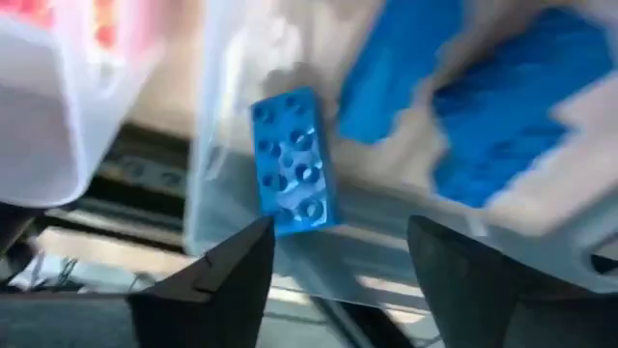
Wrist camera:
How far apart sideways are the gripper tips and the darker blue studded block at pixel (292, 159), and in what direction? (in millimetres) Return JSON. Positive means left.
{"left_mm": 19}
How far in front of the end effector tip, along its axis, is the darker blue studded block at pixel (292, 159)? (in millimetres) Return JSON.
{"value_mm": 41}
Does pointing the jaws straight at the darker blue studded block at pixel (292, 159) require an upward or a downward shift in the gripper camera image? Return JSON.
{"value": "up"}
